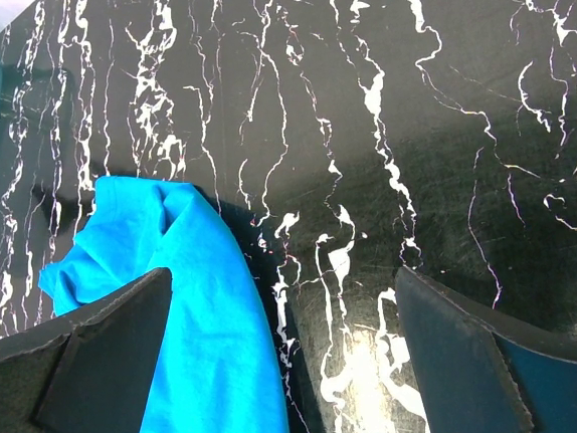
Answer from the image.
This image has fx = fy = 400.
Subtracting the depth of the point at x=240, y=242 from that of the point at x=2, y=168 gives 24 cm.
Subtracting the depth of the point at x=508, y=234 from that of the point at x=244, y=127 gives 11 cm.
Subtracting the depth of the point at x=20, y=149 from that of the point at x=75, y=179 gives -8 cm.
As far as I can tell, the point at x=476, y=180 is 21 cm from the camera.
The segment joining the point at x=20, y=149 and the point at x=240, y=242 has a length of 40 cm.
